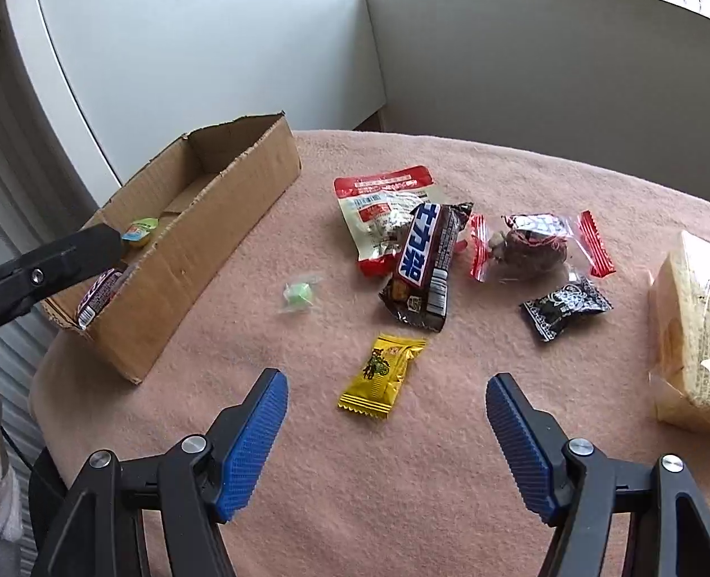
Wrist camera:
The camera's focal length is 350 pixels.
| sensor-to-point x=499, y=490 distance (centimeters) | 11.7 |
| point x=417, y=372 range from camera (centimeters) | 16.5 |
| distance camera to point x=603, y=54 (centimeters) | 39.2 |
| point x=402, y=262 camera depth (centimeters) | 19.2 |
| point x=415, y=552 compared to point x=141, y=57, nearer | point x=415, y=552 |
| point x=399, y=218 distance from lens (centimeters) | 22.3 |
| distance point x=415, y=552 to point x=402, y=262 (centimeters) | 14.7 |
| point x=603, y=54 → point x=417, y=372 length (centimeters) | 65.8 |
